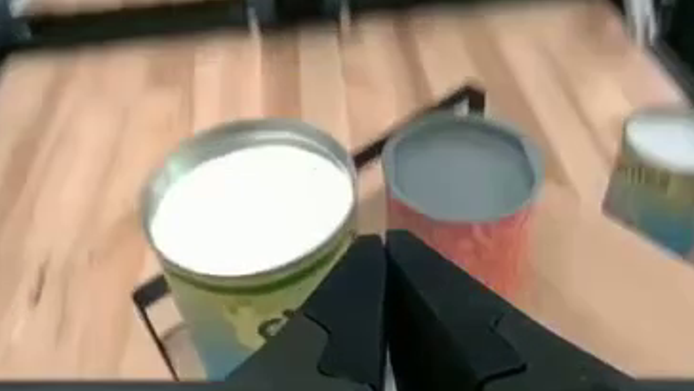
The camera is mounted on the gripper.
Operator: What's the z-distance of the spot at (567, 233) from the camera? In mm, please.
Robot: 298 mm
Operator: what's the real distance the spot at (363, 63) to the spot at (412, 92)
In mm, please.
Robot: 76 mm
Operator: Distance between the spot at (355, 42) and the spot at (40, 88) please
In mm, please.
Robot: 362 mm
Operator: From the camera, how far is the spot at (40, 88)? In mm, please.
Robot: 681 mm
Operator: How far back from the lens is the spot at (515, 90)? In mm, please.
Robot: 619 mm
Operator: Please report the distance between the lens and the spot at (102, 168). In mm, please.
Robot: 579 mm
